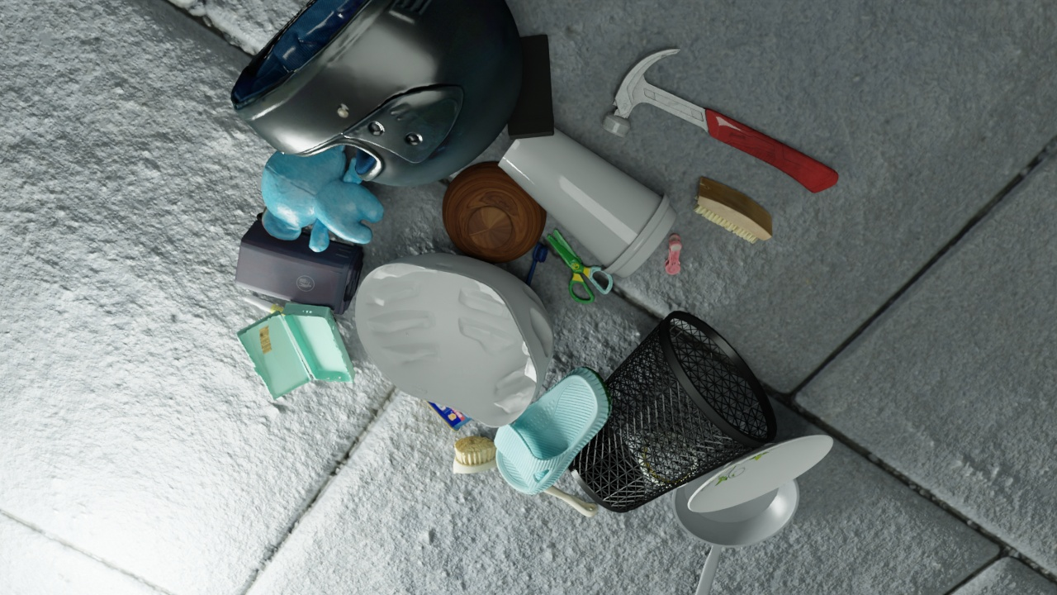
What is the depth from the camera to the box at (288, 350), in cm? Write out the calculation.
Edge pixels: (288, 303), (319, 380)
Actual size across the view ~ 12.3 cm
Size in the image = sqrt((319 - 288)**2 + (380 - 303)**2) = 83 px
Focal length ~ 760 px
Depth = focal length * actual size / size in the image = 760 * 12.3 / 83 = 112.6 cm
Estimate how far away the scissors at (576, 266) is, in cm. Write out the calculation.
Edge pixels: (545, 237), (610, 291)
Actual size across the view ~ 12.2 cm
Size in the image = sqrt((610 - 545)**2 + (291 - 237)**2) = 85 px
Depth = focal length * actual size / size in the image = 760 * 12.2 / 85 = 109.1 cm
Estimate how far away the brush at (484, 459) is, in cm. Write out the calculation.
Edge pixels: (453, 460), (597, 507)
Actual size across the view ~ 25.0 cm
Size in the image = sqrt((597 - 453)**2 + (507 - 460)**2) = 151 px
Depth = focal length * actual size / size in the image = 760 * 25.0 / 151 = 125.8 cm
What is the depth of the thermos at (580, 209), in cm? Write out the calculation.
Edge pixels: (515, 139), (643, 262)
Actual size across the view ~ 23.3 cm
Size in the image = sqrt((643 - 515)**2 + (262 - 139)**2) = 178 px
Depth = focal length * actual size / size in the image = 760 * 23.3 / 178 = 99.5 cm
